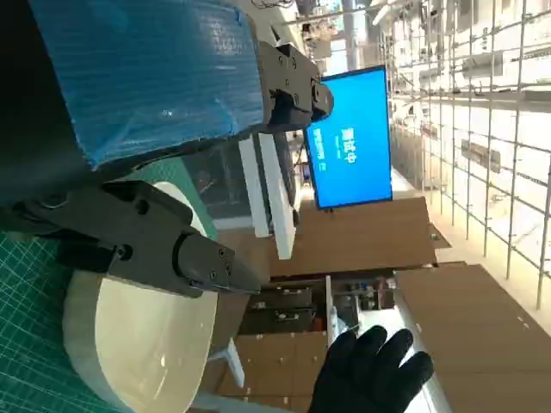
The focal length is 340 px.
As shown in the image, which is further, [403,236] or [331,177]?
[403,236]

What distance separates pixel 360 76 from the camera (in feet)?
3.935

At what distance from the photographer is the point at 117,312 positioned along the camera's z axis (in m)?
0.344

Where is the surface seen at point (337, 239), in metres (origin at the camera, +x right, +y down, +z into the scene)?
(0.633, 0.313, 3.411)

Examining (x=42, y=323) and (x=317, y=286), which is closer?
(x=42, y=323)

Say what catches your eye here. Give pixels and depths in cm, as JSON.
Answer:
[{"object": "plate", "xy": [130, 345], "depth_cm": 35.9}]

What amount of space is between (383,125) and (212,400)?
1116 mm

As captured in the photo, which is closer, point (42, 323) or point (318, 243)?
point (42, 323)

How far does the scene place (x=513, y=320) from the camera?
222.1 cm

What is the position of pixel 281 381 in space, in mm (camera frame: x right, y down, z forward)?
(43, 1100, 2135)

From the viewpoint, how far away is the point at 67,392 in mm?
279

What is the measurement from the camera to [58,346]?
0.895 ft

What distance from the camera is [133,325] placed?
14.48 inches

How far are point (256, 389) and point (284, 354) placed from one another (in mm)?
327

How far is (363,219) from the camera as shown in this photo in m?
3.464

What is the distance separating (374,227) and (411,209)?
434 millimetres

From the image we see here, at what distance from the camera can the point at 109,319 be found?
331mm

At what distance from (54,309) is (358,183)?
4.117 feet
